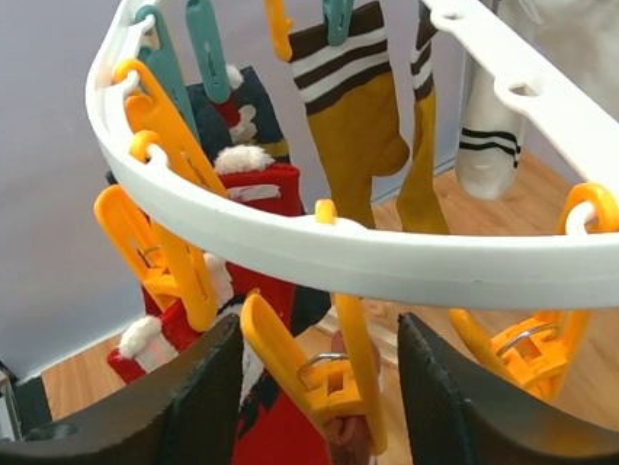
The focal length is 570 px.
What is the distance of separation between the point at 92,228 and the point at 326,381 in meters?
0.544

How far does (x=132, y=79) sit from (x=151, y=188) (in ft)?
0.251

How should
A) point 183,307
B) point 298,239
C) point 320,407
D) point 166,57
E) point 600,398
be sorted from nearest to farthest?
point 298,239, point 320,407, point 183,307, point 166,57, point 600,398

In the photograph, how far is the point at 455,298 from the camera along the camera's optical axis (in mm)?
108

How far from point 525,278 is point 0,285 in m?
0.639

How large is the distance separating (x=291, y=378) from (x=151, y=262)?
6.4cm

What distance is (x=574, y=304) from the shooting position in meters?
0.104

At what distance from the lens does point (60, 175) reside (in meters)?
0.579

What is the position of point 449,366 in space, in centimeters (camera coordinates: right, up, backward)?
(2.7, -2.6, -10.6)

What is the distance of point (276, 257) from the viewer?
0.395 ft

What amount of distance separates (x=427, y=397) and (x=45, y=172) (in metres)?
0.550

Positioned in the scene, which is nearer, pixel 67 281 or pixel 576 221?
pixel 576 221

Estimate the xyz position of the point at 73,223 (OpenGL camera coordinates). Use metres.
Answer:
(-0.256, 0.010, -0.617)

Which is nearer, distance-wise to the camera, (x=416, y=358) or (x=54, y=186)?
(x=416, y=358)

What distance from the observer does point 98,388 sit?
62.4cm

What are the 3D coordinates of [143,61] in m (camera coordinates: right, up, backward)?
(-0.065, 0.067, -0.226)

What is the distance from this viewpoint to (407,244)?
0.107 meters

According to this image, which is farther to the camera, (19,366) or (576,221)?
(19,366)

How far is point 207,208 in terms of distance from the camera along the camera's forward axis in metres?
0.125

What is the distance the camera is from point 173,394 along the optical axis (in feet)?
0.301

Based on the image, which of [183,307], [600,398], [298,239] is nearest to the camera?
[298,239]

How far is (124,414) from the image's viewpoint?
0.084 m

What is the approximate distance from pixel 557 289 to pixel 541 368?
0.203 feet
